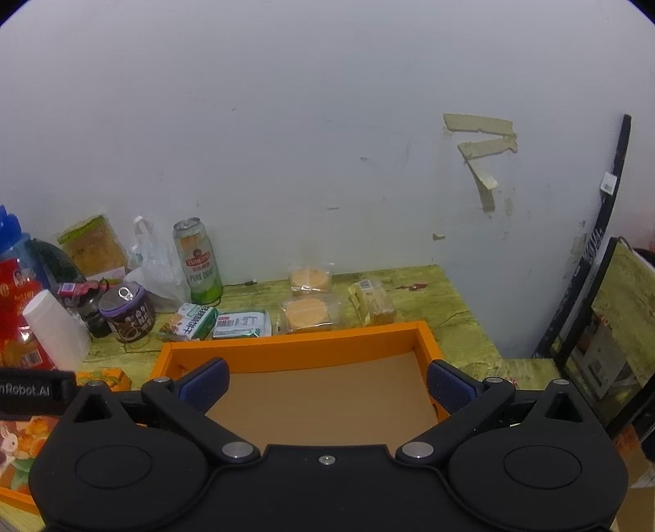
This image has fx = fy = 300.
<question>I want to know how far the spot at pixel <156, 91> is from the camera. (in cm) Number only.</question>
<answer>41.5</answer>
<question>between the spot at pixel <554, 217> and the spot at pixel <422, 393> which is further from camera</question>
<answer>spot at pixel <554, 217></answer>
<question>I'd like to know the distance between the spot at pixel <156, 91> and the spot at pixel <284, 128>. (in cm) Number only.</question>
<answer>26.3</answer>
